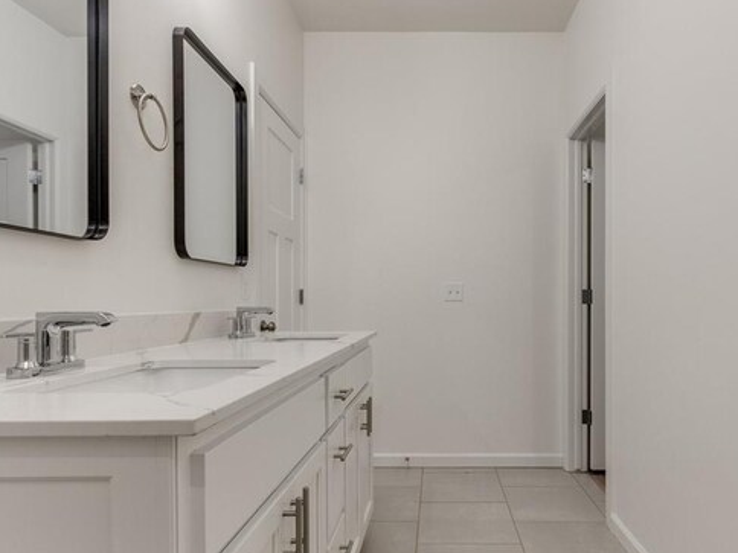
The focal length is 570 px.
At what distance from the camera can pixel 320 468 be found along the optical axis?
1297 millimetres

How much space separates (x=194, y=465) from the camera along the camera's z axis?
2.14 ft

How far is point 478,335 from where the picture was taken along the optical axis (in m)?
3.19

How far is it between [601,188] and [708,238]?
1715mm

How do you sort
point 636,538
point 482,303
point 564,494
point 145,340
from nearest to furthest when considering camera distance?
point 145,340, point 636,538, point 564,494, point 482,303

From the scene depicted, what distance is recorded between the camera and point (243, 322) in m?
2.03

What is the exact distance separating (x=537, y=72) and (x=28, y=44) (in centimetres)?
269

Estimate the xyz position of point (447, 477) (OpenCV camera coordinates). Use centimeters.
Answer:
(43, 109, 301)

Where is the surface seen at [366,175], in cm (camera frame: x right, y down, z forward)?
(-1, -57, 327)

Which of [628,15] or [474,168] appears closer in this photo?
[628,15]

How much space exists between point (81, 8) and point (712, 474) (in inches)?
74.7

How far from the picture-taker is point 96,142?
4.47ft

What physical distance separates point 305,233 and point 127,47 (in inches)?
71.0

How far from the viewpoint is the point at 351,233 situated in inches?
128

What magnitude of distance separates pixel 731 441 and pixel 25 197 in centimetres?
165

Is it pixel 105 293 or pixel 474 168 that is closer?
pixel 105 293

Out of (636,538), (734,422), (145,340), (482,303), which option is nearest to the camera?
(734,422)

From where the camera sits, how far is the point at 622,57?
84.8 inches

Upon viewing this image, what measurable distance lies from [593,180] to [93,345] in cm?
263

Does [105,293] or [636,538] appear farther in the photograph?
[636,538]

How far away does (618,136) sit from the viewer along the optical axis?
7.17 ft

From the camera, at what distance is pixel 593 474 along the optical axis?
3.01m

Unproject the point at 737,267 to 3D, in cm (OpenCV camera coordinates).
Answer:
(88, -2, 130)
